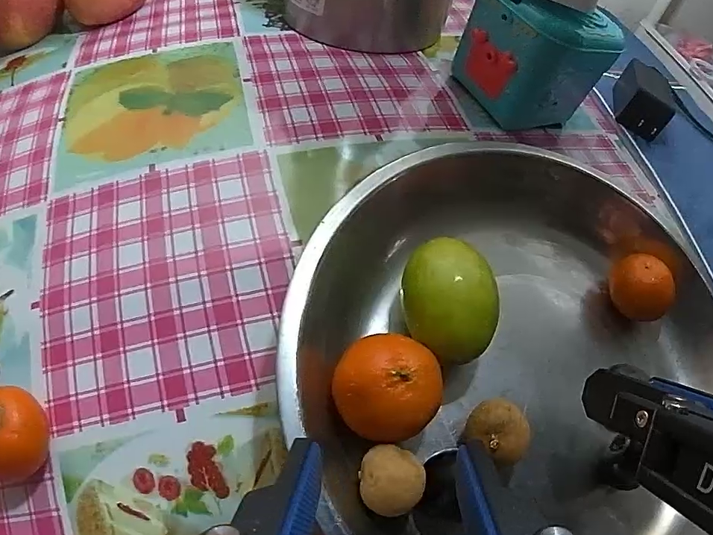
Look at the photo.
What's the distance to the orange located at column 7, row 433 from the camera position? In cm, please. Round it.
12 centimetres
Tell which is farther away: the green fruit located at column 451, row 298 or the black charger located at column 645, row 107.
the black charger
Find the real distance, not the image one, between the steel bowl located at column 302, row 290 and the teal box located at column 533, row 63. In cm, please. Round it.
18 centimetres
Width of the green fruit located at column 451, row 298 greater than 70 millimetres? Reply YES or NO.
NO
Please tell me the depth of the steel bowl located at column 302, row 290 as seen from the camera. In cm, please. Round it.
16 centimetres
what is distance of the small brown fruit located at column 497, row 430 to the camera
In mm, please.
164 millimetres
